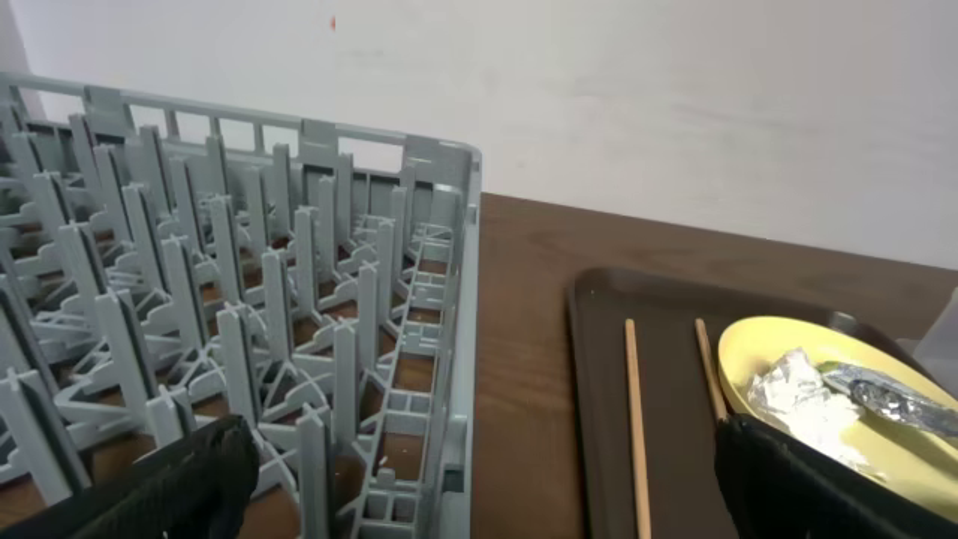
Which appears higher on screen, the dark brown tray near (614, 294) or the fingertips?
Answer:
the dark brown tray near (614, 294)
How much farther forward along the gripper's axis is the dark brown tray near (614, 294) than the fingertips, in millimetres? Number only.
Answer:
321
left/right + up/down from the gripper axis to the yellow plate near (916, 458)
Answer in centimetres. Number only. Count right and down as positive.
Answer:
[+29.8, +18.9]
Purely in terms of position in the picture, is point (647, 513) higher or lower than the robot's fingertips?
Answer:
lower
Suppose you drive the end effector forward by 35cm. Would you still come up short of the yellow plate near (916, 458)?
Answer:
no
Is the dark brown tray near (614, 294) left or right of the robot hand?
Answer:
right
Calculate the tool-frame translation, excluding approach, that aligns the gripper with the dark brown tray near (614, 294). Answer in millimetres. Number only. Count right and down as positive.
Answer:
[+121, +144]
